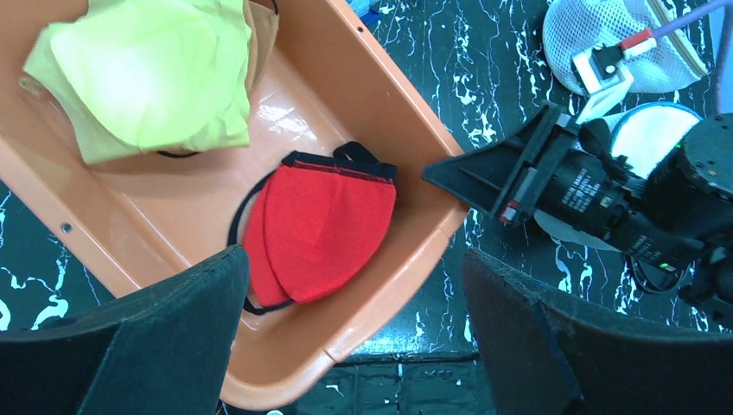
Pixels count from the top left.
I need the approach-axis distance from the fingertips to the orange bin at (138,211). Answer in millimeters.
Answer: 136 millimeters
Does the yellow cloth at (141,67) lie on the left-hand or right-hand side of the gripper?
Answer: Left
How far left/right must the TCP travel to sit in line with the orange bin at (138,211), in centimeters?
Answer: 20.1 centimeters to the left
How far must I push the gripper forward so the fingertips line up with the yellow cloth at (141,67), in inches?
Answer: 7.4 inches
